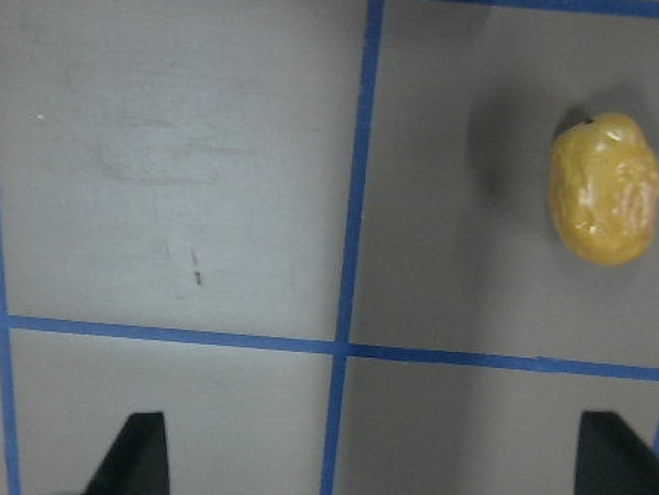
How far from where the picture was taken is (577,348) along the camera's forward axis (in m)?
0.466

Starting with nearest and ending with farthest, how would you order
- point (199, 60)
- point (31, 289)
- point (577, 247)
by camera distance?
point (577, 247) → point (199, 60) → point (31, 289)

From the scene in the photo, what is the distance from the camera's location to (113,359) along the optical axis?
1.542ft

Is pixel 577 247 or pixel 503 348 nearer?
pixel 577 247

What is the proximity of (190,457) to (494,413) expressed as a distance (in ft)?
0.724

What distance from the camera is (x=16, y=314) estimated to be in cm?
46.4

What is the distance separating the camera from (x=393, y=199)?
1.465ft

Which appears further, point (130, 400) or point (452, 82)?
point (130, 400)

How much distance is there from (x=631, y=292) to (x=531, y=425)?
115mm

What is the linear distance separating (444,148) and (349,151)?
0.061 m

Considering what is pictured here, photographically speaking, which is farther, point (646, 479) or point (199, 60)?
point (199, 60)

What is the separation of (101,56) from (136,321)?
0.580ft

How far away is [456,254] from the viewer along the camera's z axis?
1.488ft

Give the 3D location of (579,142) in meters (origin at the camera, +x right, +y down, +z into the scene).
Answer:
(0.146, -0.061, 0.399)

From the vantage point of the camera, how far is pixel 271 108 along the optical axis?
436 millimetres

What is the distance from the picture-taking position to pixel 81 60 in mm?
433

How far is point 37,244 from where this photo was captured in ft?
1.489

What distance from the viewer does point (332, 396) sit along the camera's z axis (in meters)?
0.475

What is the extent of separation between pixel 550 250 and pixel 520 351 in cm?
7.2

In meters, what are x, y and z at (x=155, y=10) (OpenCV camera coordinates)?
(-0.109, -0.148, 0.427)

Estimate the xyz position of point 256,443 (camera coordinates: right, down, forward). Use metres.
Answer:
(-0.053, 0.141, 0.482)

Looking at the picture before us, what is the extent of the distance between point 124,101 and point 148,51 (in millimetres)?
35

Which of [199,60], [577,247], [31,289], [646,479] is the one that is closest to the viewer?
[646,479]
